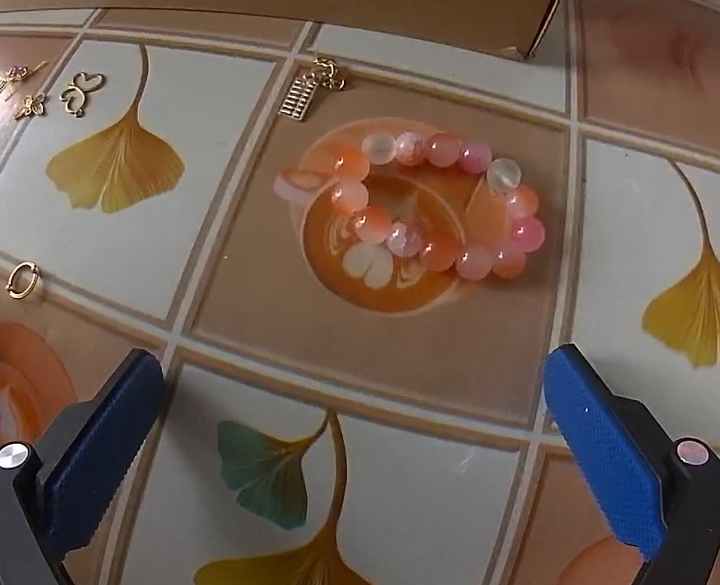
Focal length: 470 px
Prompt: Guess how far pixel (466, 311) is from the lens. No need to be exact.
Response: 119 millimeters

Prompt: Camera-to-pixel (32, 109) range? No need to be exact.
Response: 137 millimeters

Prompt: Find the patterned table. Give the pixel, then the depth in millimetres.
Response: (405, 497), 107 millimeters

